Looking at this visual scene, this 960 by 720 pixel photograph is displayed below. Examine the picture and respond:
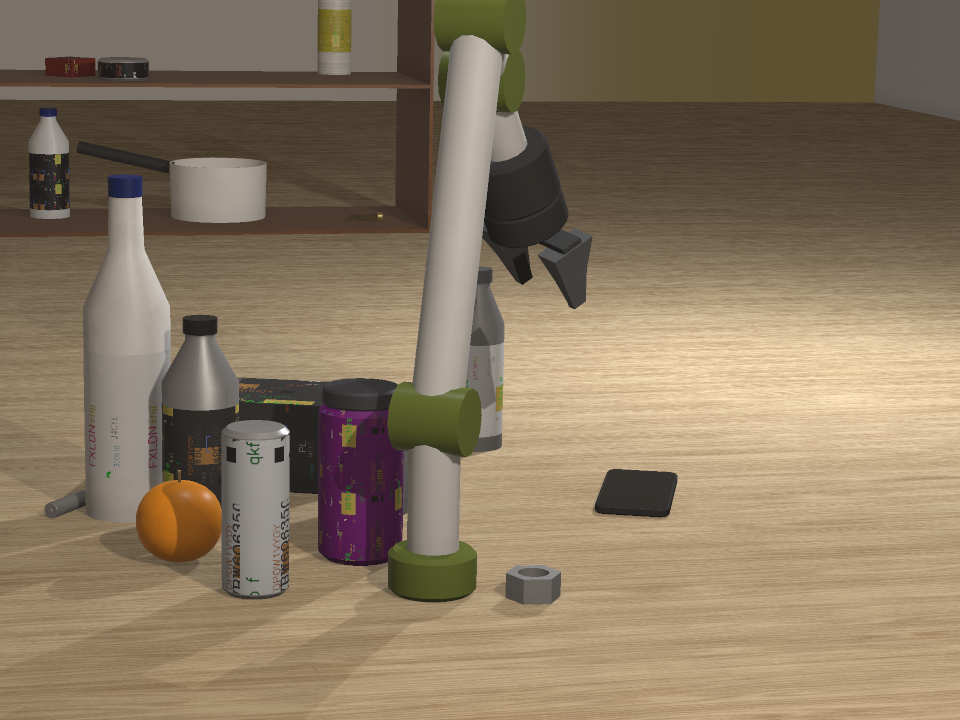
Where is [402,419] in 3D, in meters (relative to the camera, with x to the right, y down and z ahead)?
(-0.060, 0.046, 1.697)

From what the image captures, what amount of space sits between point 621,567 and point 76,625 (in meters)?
0.46

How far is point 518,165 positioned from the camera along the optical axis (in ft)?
6.06

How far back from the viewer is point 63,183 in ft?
12.39

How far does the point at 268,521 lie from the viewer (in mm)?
1697

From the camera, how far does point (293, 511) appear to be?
1.97 metres

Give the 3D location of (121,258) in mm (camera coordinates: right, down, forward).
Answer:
(-311, -88, 1893)

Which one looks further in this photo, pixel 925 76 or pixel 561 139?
pixel 925 76

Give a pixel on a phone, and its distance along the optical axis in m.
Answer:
[637,493], 2.023 m

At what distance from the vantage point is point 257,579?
1.70 metres

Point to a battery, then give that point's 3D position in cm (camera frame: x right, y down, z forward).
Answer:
(65, 504), at (-36.7, 12.8, 193.4)

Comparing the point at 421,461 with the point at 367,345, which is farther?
the point at 367,345

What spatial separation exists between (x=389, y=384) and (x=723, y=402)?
733mm

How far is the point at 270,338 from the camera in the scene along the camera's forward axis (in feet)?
9.10

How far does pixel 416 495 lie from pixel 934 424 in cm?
85.4

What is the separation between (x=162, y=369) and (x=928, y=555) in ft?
2.24

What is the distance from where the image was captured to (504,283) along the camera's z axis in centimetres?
323.7

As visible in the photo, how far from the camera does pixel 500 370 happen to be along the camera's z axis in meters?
2.20

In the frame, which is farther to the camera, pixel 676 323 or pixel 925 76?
pixel 925 76
